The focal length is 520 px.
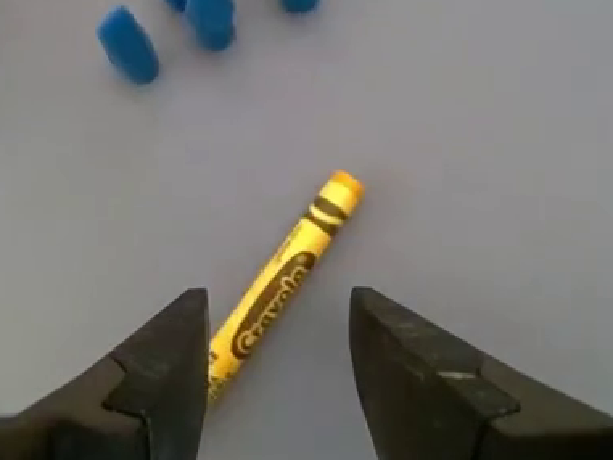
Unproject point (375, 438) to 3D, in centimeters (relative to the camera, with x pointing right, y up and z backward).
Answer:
(1.3, -3.9, -10.0)

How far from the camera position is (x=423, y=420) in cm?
8.1

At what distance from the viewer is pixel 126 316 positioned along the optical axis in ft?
0.410

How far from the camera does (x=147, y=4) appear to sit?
0.442ft

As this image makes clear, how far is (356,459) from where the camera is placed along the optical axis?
0.121 metres

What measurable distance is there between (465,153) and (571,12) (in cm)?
4.3

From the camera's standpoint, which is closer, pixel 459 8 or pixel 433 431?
pixel 433 431

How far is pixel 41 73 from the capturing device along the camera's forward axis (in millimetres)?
132

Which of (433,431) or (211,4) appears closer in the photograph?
(433,431)

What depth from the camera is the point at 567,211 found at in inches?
5.02

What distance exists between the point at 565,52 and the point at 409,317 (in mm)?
83

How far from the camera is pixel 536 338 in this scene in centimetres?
12.4

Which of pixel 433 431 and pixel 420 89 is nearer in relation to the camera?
pixel 433 431

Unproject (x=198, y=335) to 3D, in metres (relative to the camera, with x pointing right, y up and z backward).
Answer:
(-0.018, -0.017, -0.085)

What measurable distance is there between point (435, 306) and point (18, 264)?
103 millimetres

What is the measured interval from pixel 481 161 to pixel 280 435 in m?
0.079

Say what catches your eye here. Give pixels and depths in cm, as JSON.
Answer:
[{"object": "yellow crayon", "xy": [282, 287], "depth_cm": 12.0}]

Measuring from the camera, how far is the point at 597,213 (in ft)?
0.418
